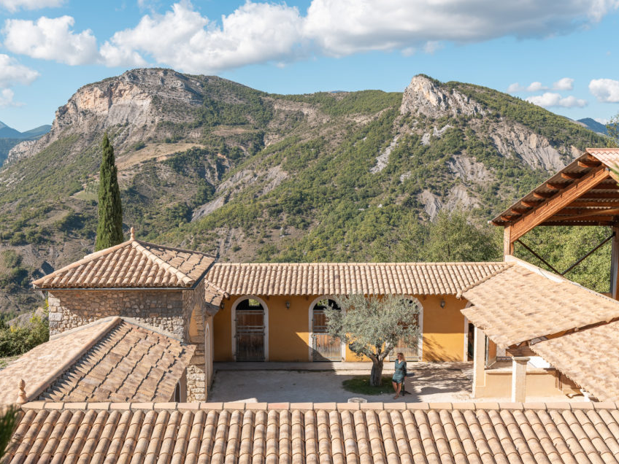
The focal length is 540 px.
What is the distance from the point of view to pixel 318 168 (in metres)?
55.5

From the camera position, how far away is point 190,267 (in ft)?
40.1

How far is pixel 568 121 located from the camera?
186 feet

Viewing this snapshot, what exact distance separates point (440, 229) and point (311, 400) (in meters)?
16.4

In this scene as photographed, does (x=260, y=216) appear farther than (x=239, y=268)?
Yes

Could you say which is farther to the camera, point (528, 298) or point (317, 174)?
point (317, 174)

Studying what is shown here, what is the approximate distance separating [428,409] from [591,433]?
183 centimetres

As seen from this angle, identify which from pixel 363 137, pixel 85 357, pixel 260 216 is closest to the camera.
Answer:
pixel 85 357

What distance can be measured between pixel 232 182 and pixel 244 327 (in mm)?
50180

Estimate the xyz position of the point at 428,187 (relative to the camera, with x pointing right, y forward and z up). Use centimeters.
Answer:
(1022, 4621, 385)

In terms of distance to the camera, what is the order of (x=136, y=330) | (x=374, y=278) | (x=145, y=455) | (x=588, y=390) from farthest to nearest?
(x=374, y=278), (x=136, y=330), (x=588, y=390), (x=145, y=455)

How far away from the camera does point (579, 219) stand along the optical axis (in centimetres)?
1324

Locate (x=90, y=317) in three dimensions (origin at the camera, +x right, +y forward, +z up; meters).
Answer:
(-4.62, 11.34, -1.80)

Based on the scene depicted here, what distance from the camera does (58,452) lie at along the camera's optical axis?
229 inches

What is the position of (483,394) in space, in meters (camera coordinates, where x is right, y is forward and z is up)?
(4.36, 13.54, -4.07)

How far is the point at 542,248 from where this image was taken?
2669cm

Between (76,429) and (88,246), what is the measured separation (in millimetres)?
46192

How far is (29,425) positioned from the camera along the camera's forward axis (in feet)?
20.4

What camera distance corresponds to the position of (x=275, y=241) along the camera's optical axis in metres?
44.1

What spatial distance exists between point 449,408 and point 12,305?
41.8m

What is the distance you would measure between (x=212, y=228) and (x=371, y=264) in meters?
31.1

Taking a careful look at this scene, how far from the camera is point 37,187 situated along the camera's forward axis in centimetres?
6727

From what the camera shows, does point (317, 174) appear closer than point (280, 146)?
Yes
